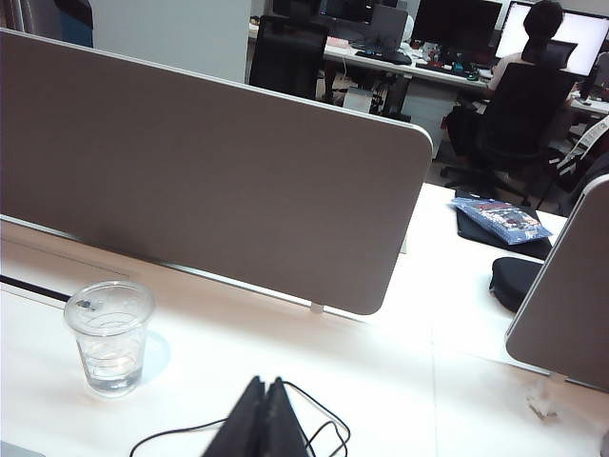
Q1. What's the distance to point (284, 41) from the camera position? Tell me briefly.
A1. Around 282.3 centimetres.

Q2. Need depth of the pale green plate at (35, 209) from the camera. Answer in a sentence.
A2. No pale green plate in view, so I can't say.

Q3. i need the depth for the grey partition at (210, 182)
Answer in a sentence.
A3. It's about 66.2 centimetres away.

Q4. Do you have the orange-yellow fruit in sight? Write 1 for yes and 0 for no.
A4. 0

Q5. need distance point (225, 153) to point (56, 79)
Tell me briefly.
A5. Roughly 26.9 centimetres.

